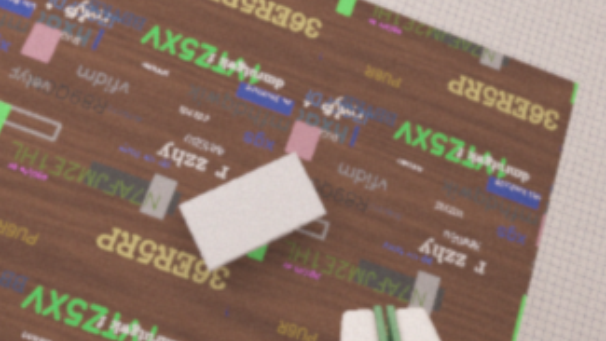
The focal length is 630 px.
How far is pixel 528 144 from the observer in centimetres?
44.4

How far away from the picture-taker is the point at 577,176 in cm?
136.3

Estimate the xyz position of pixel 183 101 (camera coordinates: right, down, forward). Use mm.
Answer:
(-79, -46, 415)

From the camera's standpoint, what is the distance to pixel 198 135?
41.2cm

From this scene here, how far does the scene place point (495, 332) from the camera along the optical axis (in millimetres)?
413

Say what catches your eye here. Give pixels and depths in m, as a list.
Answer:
- box (252,211): 0.385 m

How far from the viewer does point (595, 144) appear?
4.543 ft

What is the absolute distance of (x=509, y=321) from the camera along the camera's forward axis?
1.363 feet

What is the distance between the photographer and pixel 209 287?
39.3 cm

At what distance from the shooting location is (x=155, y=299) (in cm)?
38.7

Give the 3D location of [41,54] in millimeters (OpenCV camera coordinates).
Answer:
(-170, -76, 409)
